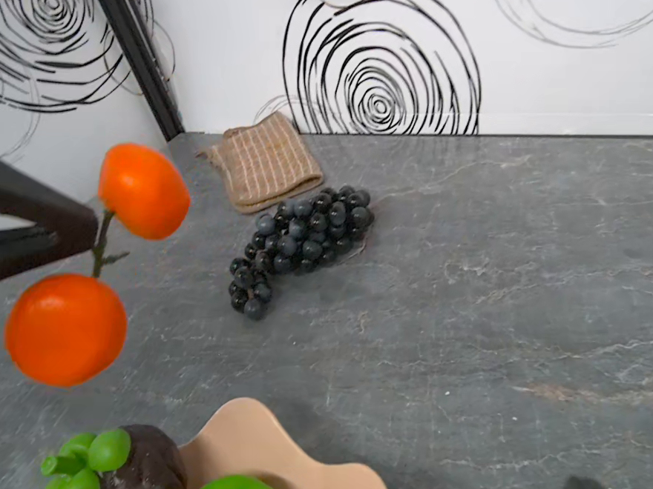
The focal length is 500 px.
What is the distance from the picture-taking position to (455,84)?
24.92 inches

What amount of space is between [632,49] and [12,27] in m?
0.82

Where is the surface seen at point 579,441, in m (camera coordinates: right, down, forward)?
(0.152, 0.110, 0.292)

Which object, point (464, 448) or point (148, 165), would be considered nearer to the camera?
point (148, 165)

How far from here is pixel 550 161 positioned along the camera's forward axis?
1.687ft

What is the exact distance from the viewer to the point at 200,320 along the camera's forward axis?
0.48 metres

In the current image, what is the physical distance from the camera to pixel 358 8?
2.146ft

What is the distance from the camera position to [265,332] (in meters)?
0.45

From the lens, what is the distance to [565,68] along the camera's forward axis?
54.7 cm

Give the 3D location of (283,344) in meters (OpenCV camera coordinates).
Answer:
(-0.035, 0.078, 0.427)

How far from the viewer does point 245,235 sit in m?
0.58

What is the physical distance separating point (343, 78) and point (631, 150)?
0.40 metres

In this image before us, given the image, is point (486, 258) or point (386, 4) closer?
point (486, 258)

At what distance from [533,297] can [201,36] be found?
0.69 meters

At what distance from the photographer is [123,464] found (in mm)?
257

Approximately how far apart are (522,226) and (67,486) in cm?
38.5

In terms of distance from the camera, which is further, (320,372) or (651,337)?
(320,372)

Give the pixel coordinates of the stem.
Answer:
(101, 247)
